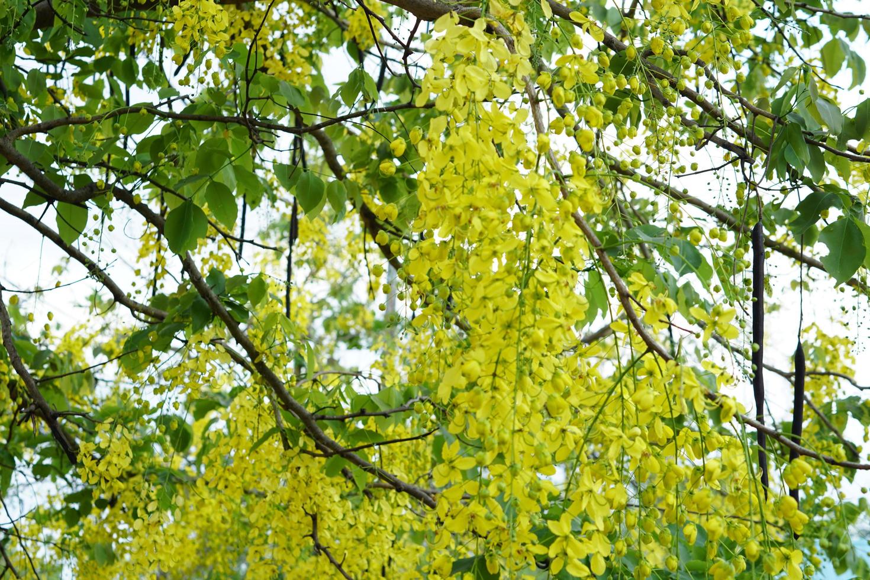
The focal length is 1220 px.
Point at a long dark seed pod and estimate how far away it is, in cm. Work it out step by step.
Location: (758, 342)
Opposite edges: (758, 222), (766, 498)
Size in pixels = √((766 - 758)² + (498 - 222)²) = 276 px
True size ≈ 38.9 cm
Depth = focal length · true size / size in pixels = 1220 · 38.9 / 276 = 171.9 cm
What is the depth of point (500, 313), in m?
1.49
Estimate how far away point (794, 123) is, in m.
1.95
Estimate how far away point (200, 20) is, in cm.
222.7
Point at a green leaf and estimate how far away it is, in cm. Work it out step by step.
Location: (595, 296)
Opposite edges: (594, 319), (596, 270)
Size in pixels = √((596 - 594)² + (319 - 270)²) = 49 px
True size ≈ 8.3 cm
Depth = focal length · true size / size in pixels = 1220 · 8.3 / 49 = 206.7 cm
